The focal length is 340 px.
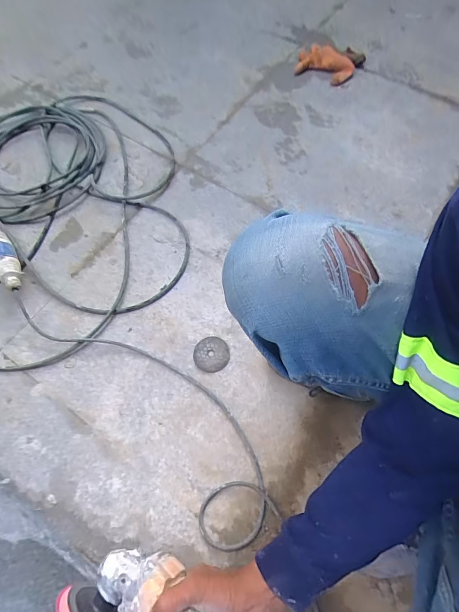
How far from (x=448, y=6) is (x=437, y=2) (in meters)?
0.038

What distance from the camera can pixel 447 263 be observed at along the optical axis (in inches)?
9.44

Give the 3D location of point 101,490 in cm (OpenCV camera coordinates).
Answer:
(-21.8, 31.4, 58.6)

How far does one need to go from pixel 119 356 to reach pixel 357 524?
490mm

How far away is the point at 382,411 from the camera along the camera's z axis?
14.87 inches

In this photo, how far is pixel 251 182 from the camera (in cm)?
85.1

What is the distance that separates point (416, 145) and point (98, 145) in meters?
0.806

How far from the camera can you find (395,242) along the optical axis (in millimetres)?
287

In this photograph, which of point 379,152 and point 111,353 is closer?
point 111,353

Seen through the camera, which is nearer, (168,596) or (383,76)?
(168,596)

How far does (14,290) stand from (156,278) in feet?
0.929

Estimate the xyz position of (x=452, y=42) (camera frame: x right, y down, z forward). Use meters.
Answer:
(0.669, -0.791, 1.029)

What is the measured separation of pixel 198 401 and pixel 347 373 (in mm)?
400

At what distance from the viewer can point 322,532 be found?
0.374 metres

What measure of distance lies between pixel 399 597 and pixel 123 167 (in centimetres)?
100.8

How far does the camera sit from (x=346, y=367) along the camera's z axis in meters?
0.294

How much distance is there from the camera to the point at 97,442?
0.616 meters

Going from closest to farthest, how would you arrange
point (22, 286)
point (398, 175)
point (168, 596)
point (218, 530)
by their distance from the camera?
point (168, 596), point (218, 530), point (22, 286), point (398, 175)

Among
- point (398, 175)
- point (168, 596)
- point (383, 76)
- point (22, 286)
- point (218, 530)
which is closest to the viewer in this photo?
point (168, 596)

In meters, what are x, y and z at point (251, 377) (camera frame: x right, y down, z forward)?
(0.042, 0.137, 0.659)

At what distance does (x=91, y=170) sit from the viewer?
837 mm

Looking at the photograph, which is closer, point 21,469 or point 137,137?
point 21,469

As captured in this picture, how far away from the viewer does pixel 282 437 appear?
2.020ft
